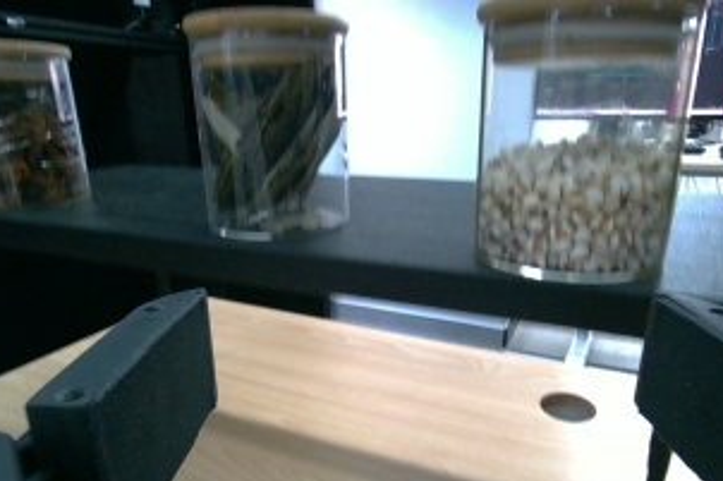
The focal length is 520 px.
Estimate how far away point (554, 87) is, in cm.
14.7
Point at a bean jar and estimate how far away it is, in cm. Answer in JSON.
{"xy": [580, 144], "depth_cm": 14.8}
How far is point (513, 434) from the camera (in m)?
0.443
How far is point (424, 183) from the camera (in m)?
0.355
